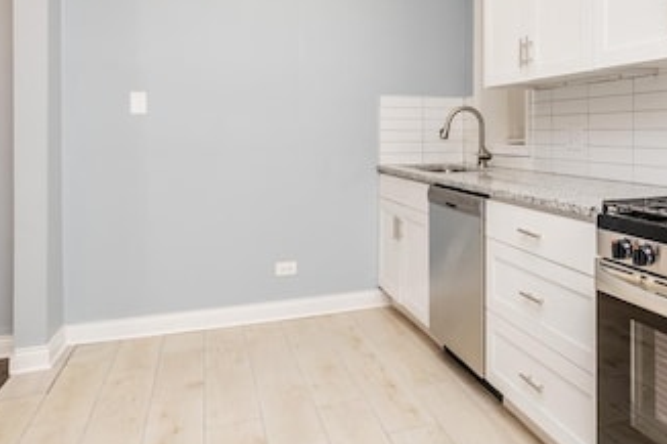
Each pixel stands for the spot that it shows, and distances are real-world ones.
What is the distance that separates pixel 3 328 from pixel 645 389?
325cm

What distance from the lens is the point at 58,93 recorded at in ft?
11.0

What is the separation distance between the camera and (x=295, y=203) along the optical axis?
3.72 meters

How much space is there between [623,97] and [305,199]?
1.98m

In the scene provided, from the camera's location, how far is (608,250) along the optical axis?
4.89 feet

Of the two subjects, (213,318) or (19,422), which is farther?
(213,318)

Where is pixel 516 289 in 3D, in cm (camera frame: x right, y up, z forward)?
(66, -25, 214)

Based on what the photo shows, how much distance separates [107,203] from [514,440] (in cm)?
242

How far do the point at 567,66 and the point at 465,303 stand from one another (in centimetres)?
108

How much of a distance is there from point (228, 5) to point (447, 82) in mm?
1398

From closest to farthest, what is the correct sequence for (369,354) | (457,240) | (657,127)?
(657,127)
(457,240)
(369,354)

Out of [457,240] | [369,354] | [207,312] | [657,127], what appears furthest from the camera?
[207,312]

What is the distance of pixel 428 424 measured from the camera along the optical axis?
2.35m

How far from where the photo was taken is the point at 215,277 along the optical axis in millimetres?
3672

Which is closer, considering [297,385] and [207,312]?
[297,385]

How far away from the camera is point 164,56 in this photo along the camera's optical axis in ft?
11.4

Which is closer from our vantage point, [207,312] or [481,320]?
[481,320]

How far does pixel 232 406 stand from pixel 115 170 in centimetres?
150

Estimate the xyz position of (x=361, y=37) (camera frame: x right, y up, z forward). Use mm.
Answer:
(174, 1135, 3676)

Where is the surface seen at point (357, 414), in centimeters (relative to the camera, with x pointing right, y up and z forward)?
(11, -74, 249)

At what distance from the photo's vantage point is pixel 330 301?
3.80 m

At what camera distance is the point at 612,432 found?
1.52m

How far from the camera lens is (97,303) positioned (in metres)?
3.58
